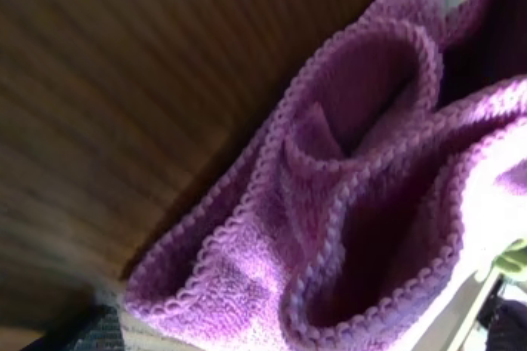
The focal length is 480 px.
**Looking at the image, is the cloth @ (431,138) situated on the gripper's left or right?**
Right, as far as I can tell.

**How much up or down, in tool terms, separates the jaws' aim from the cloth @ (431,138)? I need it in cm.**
I'd say 3.7 centimeters up.

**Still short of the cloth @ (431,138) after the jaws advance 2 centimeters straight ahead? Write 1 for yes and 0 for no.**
0

